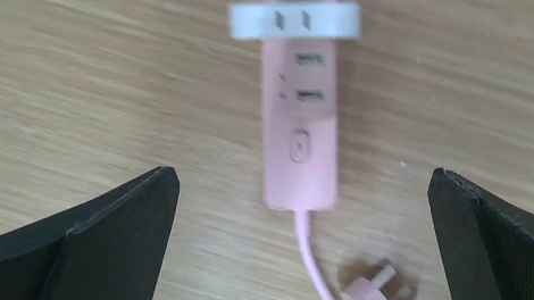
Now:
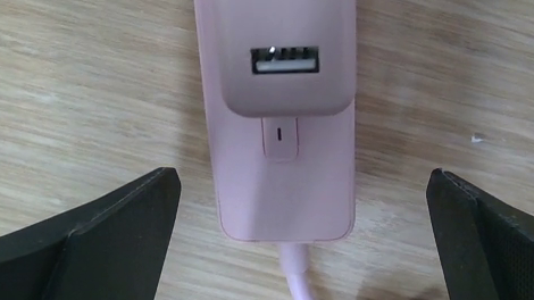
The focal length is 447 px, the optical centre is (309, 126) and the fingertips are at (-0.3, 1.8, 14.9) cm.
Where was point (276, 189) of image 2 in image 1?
[295, 176]
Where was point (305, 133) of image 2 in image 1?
[311, 145]
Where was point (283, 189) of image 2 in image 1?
[299, 176]
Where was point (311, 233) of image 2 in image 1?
[314, 204]
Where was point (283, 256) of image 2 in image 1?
[297, 225]
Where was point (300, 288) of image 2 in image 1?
[306, 249]
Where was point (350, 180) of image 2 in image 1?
[335, 172]
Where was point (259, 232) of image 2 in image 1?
[285, 202]
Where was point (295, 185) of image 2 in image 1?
[306, 174]
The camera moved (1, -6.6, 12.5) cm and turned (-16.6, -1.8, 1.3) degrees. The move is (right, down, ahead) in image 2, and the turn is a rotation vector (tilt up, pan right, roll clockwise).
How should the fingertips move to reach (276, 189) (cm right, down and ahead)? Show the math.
Match in image 1: (295, 176)
Lens distortion: small
Without the rotation = (295, 176) rotated by (16.6, 1.8, -1.3) degrees = (309, 46)
Shift in y = 46 - 189 = -143 px
Pixels from centre = 46 - 126 = -80 px
Depth = (focal length * move down - pixels from centre * move ahead) / shift = (447 * (-6.6) - (-80) * 12.5) / (-143) = (-2950.2 - (-1000)) / (-143) = -1950.2 / (-143) = 13.6 cm
Right of the camera = (x - centre x) * depth / focal length = (276 - 309) * 13.6 / 447 = -1.0 cm
Down from the camera = (y - centre y) * depth / focal length = (189 - 126) * 13.6 / 447 = 1.9 cm
Offset = (right, down, depth) - fingertips = (-1.0, 1.9, 13.6) - (-0.3, 1.8, 14.9) = (-0.7, 0.1, -1.3) cm
If I closed now, would that point be between the fingertips? yes
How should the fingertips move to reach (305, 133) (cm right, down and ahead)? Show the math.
Match in image 1: (311, 145)
Lens distortion: small
Without the rotation = (311, 145) rotated by (16.6, 1.8, -1.3) degrees = (324, 13)
Shift in y = 13 - 133 = -120 px
Pixels from centre = 13 - 126 = -113 px
Depth = (focal length * move down - pixels from centre * move ahead) / shift = (447 * (-6.6) - (-113) * 12.5) / (-120) = (-2950.2 - (-1412.5)) / (-120) = -1537.7 / (-120) = 12.8 cm
Right of the camera = (x - centre x) * depth / focal length = (305 - 309) * 12.8 / 447 = -0.1 cm
Down from the camera = (y - centre y) * depth / focal length = (133 - 126) * 12.8 / 447 = 0.2 cm
Offset = (right, down, depth) - fingertips = (-0.1, 0.2, 12.8) - (-0.3, 1.8, 14.9) = (0.2, -1.6, -2.1) cm
If I closed now, would that point be between the fingertips? no
